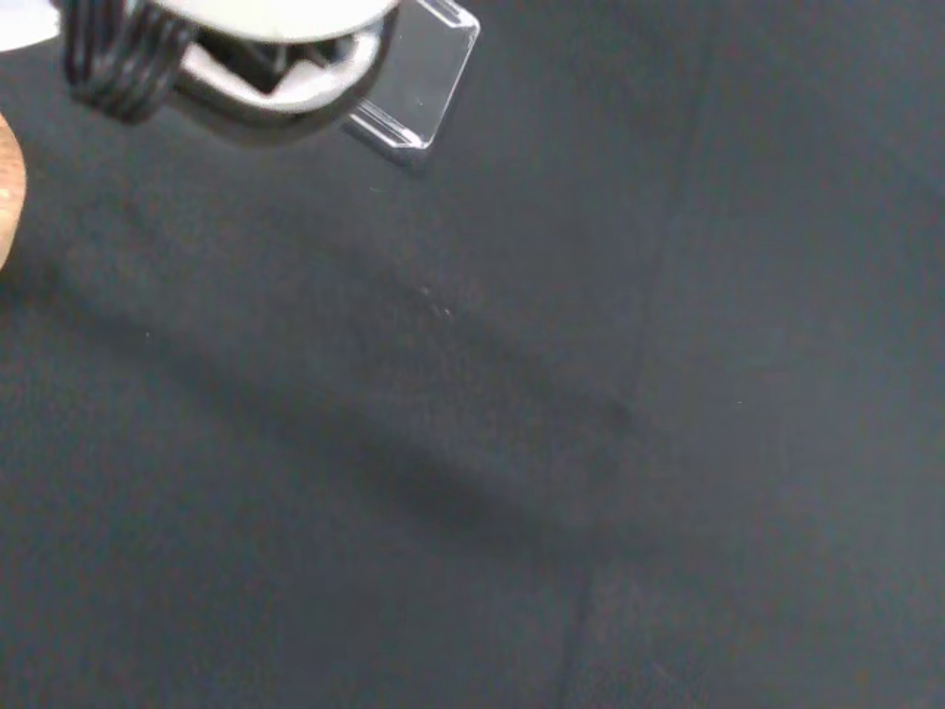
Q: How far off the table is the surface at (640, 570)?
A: 0.0 centimeters
